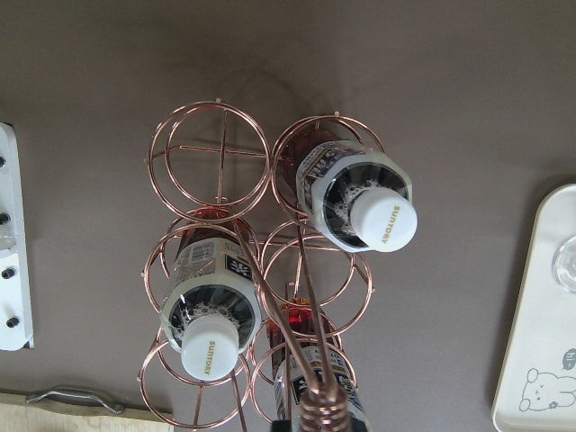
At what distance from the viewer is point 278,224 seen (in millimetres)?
434

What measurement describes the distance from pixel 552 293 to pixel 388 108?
26.8 centimetres

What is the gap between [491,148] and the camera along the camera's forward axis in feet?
1.33

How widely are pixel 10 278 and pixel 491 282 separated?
1.690 feet

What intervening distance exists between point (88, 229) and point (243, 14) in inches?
10.49

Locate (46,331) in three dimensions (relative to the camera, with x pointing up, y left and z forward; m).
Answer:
(-0.130, 0.278, 0.479)

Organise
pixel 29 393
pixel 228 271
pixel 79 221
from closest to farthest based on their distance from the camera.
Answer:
1. pixel 228 271
2. pixel 79 221
3. pixel 29 393

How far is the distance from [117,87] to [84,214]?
0.14 m

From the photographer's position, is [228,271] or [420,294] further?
[420,294]

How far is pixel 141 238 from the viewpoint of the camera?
443mm

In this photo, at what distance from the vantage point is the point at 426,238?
43.5 centimetres

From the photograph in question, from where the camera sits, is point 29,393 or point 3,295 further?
point 29,393

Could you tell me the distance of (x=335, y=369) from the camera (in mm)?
343

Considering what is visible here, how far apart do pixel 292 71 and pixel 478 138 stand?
190 millimetres

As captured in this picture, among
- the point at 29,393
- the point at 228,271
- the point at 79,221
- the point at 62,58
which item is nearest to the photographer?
the point at 228,271

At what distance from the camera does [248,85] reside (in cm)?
39.5

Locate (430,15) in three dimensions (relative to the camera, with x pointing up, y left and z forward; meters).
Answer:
(0.182, -0.127, 0.375)

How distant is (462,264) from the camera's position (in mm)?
442

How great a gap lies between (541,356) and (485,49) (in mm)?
339

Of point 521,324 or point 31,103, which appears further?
point 521,324

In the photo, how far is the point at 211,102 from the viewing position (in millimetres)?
384

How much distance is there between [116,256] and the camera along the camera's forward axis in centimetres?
45.0

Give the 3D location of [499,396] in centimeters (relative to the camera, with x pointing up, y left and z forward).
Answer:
(-20.5, -24.2, 48.0)
